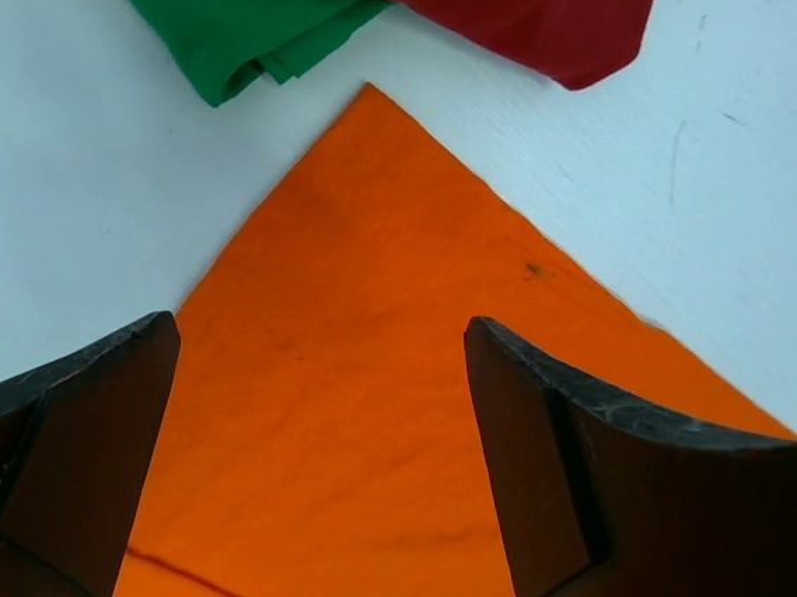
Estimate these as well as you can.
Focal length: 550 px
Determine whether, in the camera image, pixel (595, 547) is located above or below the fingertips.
Below
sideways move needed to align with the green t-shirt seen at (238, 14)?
Left by 28 millimeters
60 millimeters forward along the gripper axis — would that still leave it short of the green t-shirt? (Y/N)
Y
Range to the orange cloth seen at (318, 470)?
249 millimeters
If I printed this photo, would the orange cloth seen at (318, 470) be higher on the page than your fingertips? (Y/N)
N
